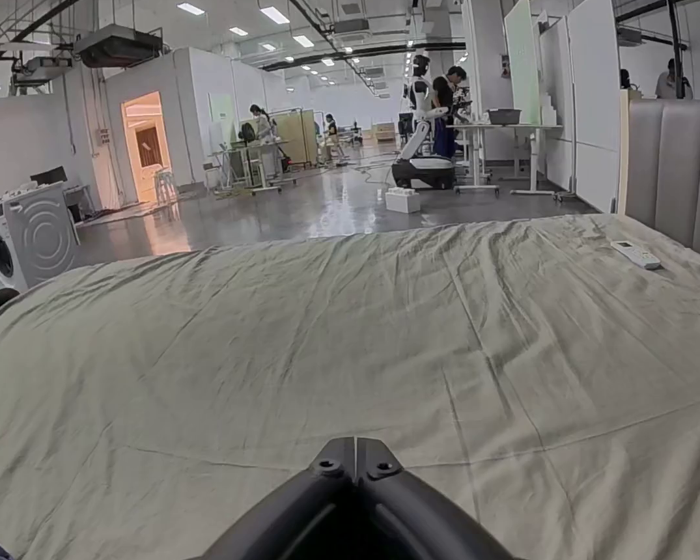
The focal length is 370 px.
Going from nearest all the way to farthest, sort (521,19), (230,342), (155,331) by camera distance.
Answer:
1. (230,342)
2. (155,331)
3. (521,19)

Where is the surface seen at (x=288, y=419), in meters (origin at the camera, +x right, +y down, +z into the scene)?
(-0.068, 0.152, 0.385)

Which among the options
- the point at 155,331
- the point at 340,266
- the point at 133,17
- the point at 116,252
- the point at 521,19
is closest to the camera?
the point at 155,331

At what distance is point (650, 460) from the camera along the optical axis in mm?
242

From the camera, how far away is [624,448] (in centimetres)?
26.6

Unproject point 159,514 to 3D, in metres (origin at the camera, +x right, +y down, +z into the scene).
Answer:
(-0.177, 0.216, 0.268)

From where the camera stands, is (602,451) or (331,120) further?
(331,120)

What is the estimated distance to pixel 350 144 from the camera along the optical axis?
6864mm

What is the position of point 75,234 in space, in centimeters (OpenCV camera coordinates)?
(-215.3, -36.5, 238.1)

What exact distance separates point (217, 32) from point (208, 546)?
8634mm

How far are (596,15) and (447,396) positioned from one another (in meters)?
3.057

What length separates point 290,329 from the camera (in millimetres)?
569

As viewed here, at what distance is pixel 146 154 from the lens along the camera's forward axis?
6.732 m

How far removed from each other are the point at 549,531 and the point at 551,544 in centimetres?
1.3

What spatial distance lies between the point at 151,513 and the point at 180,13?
27.853 feet

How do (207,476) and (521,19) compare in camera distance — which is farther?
(521,19)

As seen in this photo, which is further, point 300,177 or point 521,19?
point 300,177

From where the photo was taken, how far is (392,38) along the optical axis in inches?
259.94

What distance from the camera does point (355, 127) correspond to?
21.945ft

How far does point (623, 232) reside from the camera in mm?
779

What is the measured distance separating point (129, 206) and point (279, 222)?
15.736ft

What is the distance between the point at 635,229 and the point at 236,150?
6.408 meters

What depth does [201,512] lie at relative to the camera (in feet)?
0.897
